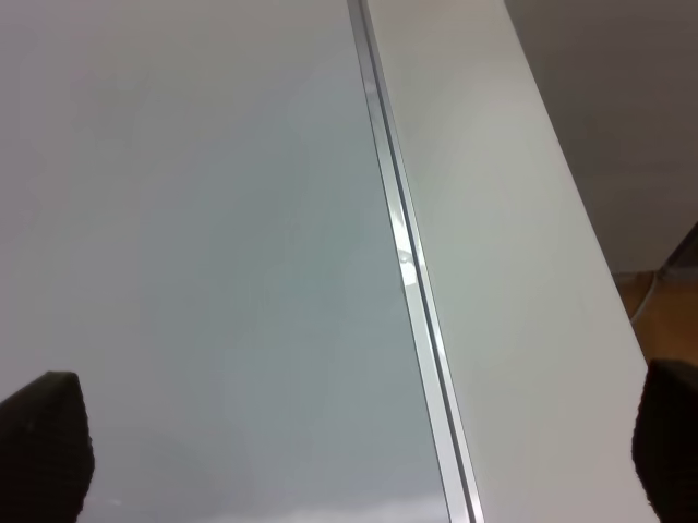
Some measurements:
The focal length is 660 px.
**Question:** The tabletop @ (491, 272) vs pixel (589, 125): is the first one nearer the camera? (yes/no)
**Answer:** Yes.

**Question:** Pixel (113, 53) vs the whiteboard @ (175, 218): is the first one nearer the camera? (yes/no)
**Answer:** No.

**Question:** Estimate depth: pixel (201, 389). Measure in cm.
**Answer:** Around 37.8 cm.

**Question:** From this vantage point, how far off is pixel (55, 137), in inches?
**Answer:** I'd say 19.5 in.

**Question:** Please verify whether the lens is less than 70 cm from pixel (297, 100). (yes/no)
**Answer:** Yes.

